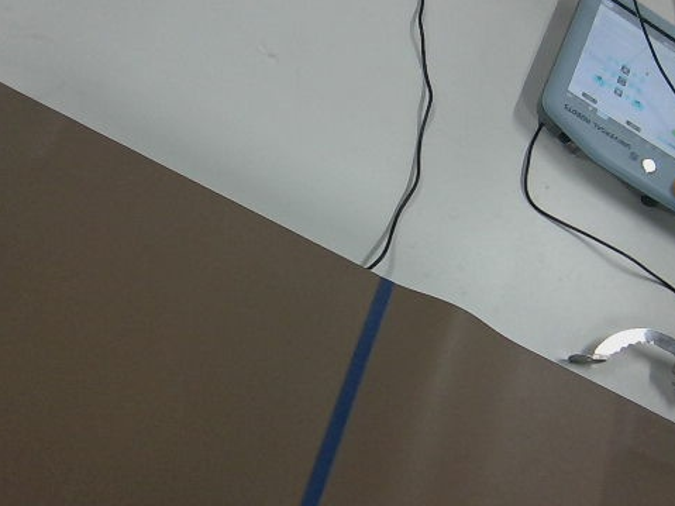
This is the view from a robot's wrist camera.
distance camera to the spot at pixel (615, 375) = 60.5 cm
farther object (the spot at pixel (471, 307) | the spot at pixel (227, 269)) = the spot at pixel (471, 307)
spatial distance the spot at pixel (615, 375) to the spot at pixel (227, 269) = 38.9 cm
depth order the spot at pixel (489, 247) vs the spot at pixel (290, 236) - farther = the spot at pixel (489, 247)
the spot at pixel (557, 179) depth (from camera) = 66.4 cm
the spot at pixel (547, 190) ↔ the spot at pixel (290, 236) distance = 32.9 cm
